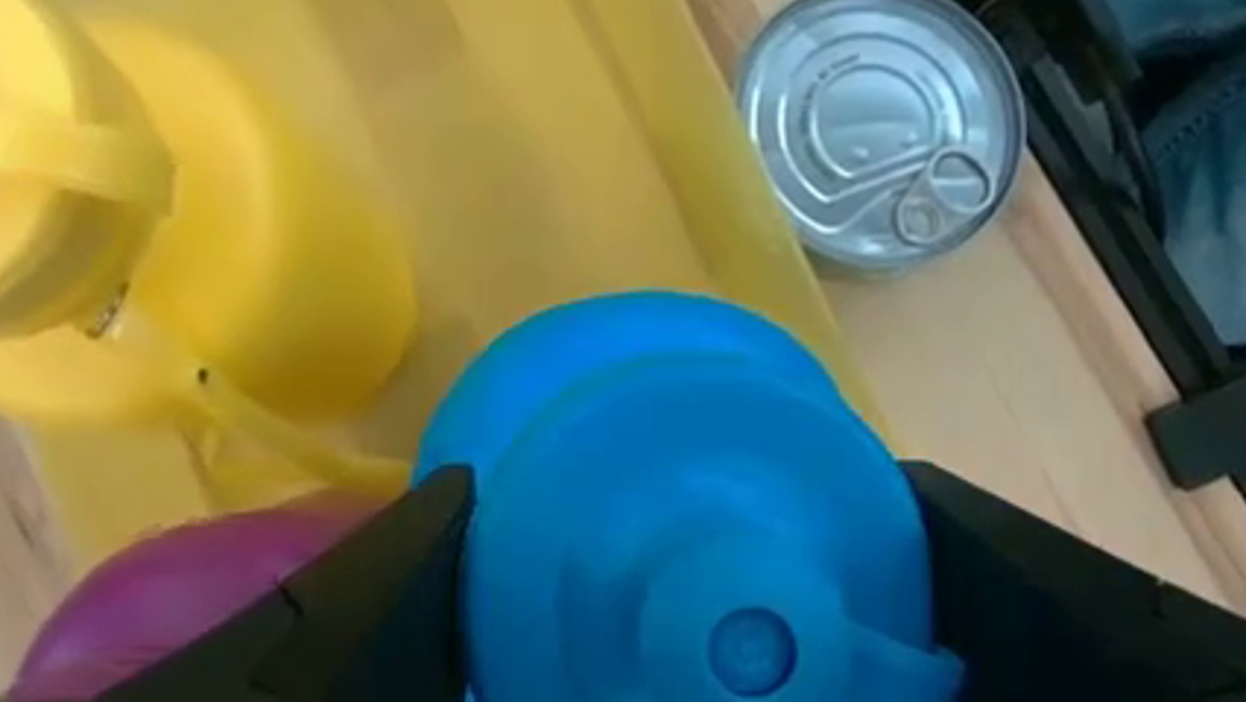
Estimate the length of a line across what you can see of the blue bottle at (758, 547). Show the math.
True span ≈ 4.4 cm
Endpoints: (465, 627), (917, 504)
Span in the image = √((917 - 465)² + (627 - 504)²) = 468 px
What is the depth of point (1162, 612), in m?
0.07
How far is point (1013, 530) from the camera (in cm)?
8.5
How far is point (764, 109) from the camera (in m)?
0.27
